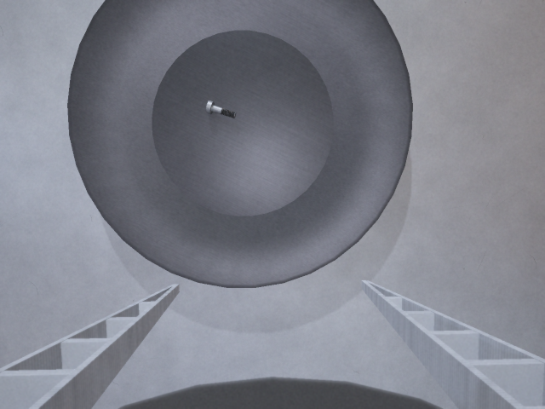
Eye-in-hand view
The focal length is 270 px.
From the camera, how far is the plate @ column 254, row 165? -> 21.1 centimetres.
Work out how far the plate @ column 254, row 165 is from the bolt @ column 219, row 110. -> 4.8 centimetres.
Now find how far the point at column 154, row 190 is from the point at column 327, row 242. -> 13.9 centimetres.
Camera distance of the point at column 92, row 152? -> 19.7 centimetres.
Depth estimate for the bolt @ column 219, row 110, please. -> 20.1 centimetres.
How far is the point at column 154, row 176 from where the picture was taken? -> 21.0 centimetres.
